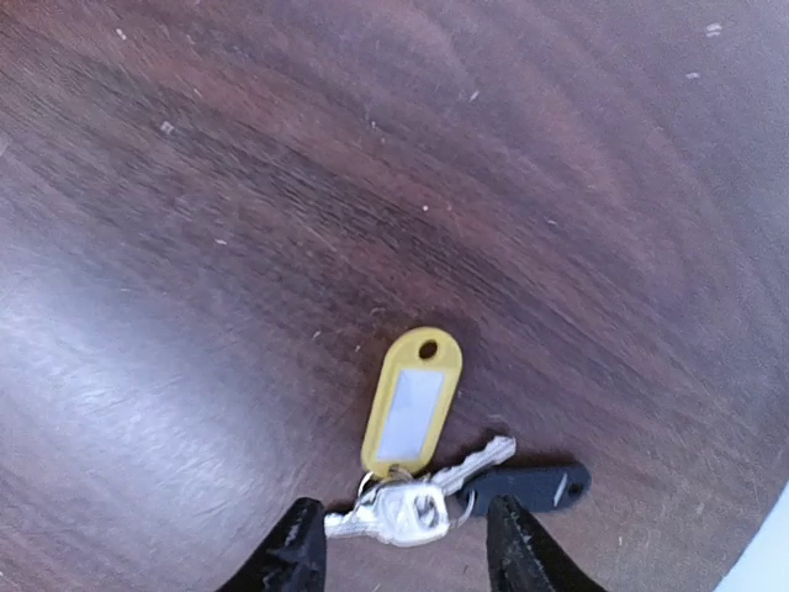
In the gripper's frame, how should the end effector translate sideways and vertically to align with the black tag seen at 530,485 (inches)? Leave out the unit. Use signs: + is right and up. (+1.7, -0.9)
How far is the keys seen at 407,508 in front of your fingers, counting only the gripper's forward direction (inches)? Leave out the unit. 0.8
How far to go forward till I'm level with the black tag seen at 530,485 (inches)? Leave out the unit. 1.1
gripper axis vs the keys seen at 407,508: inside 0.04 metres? Yes
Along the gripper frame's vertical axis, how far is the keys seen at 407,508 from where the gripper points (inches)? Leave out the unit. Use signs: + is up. -0.9
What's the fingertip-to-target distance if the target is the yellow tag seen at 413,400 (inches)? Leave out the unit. 1.3
